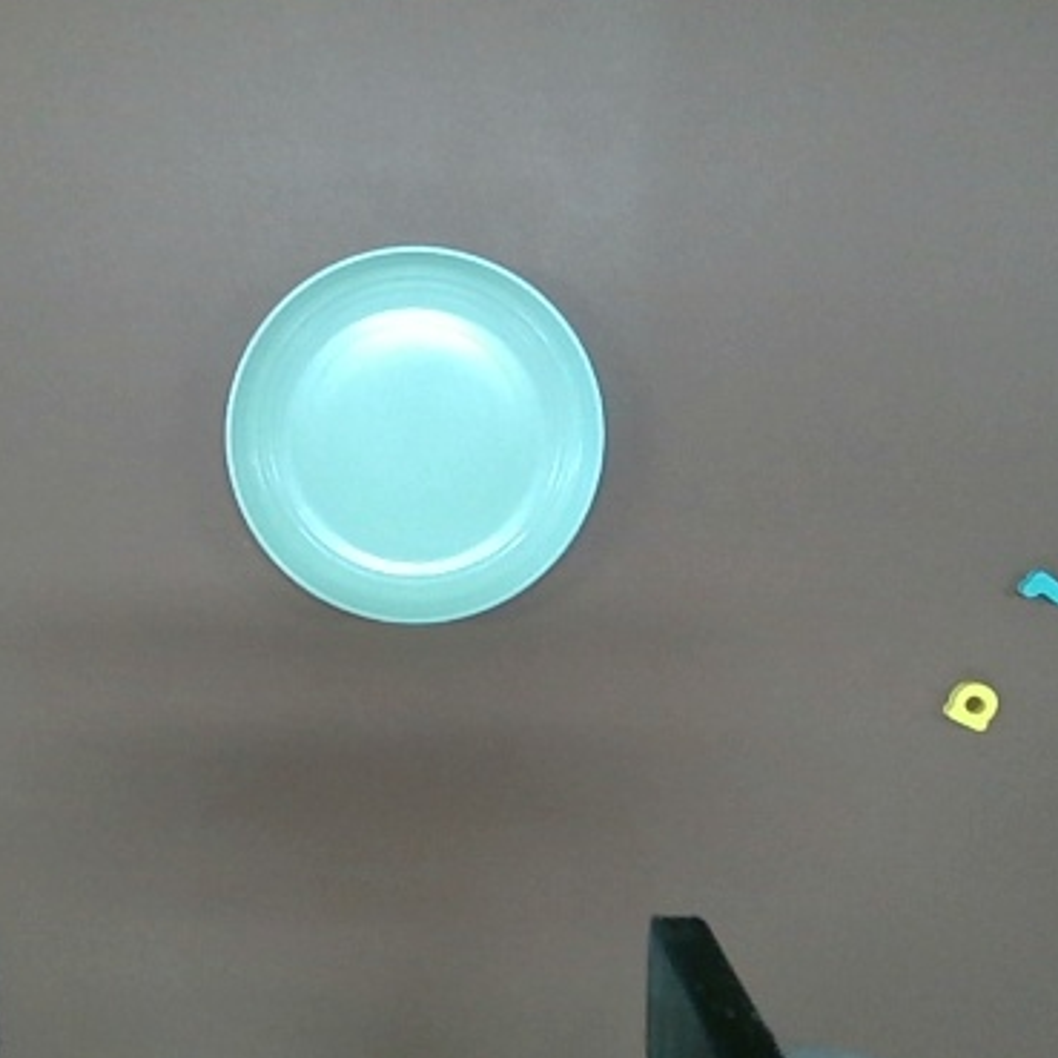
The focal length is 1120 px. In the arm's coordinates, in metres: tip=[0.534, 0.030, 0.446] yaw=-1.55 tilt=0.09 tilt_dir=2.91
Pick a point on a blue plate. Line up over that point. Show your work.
Blue plate: pixel (414, 420)
Spot straight below the gripper: (392, 493)
Gap right in the image ~ 0.013 m
Gap up in the image ~ 0.040 m
Image right, in the arm's axes = (cos(yaw), sin(yaw)) = (cos(-1.55), sin(-1.55)) = (0.021, -1.000)
Image up, in the arm's axes = (-sin(yaw), cos(yaw)) = (1.000, 0.021)
Move = gap right * image right + gap up * image up = 0.013 * (0.021, -1.000) + 0.040 * (1.000, 0.021) = (0.040, -0.012) m
Goal = tip + move = (0.534, 0.030) + (0.040, -0.012) = (0.574, 0.018) m
Distance to move = sqrt(0.040**2 + (-0.012)**2) = 0.042 m
Lined up already (within 0.02 m)? 0.042 >= 0.02, so no
